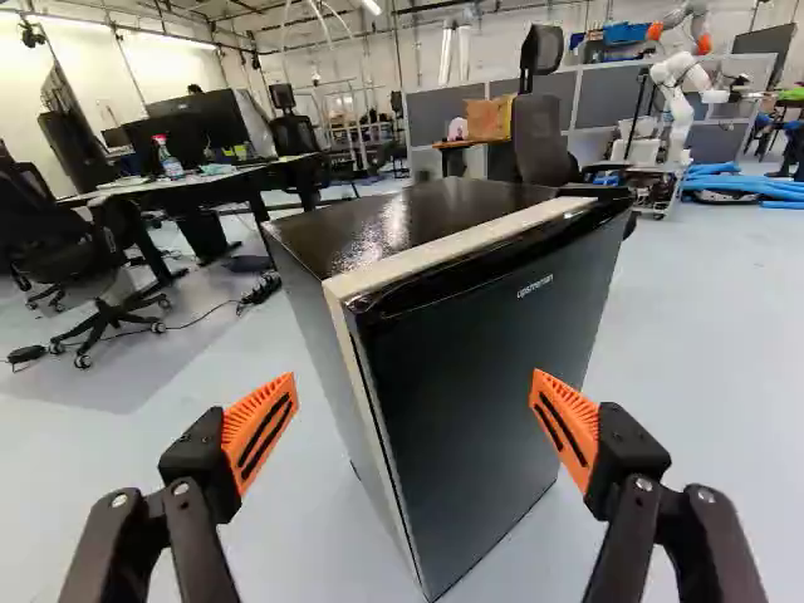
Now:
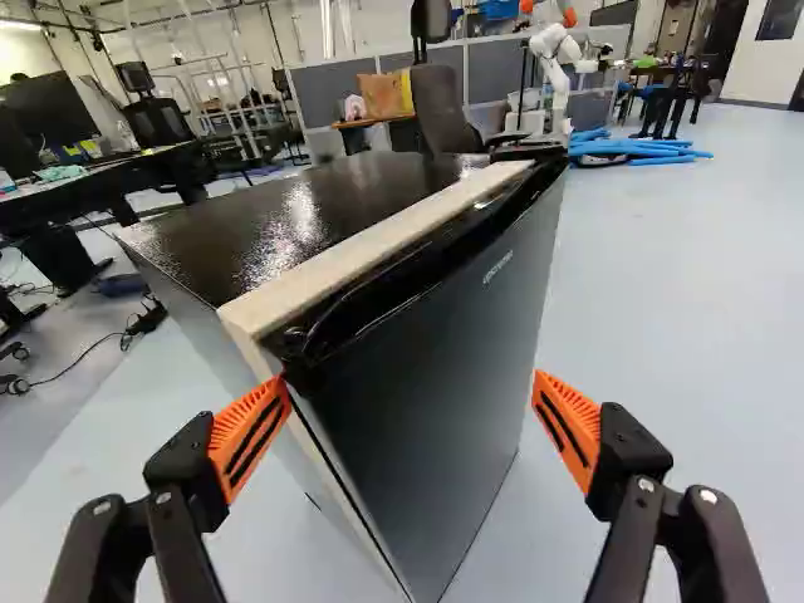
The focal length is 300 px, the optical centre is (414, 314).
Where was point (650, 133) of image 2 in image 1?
[790, 174]
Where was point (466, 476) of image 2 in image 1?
[488, 474]
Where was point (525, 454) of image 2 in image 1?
[562, 486]
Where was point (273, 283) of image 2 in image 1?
[358, 270]
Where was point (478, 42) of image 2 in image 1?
[593, 68]
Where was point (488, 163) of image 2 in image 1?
[552, 197]
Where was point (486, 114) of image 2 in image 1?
[592, 140]
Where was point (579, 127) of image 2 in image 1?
[701, 159]
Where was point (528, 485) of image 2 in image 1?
[558, 516]
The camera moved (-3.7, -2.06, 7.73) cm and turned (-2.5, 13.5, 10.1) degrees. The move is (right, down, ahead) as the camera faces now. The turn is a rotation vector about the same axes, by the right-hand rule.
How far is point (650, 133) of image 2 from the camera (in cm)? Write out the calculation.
In image 1: (790, 174)
Lens distortion: too large to triangulate
Estimated depth ≈ 348.4 cm
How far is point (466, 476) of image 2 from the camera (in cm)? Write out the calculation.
In image 1: (488, 474)
Lens distortion: small
Without the rotation = (488, 474) rotated by (2.5, -13.5, -10.1) degrees = (439, 443)
Disparity in y = 443 - 476 = -33 px
Pixels from centre = 443 - 314 = 129 px
Depth = (focal length · move down - pixels from centre · move ahead) / disparity = (300 · (-2.06) - 129 · 7.73) / (-33) = (-618 - 997.17) / (-33) = -1615.17 / (-33) = 48.9 cm
